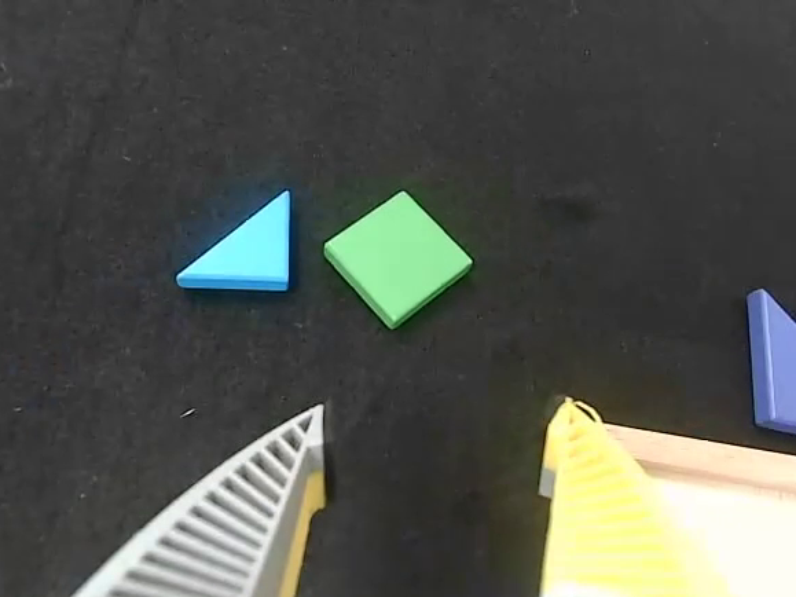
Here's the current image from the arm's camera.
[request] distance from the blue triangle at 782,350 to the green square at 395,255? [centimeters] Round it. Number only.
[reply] 13
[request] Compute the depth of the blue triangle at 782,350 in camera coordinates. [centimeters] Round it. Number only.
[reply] 20
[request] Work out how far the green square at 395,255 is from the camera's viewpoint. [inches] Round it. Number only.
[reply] 8
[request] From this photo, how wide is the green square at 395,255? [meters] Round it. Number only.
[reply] 0.04
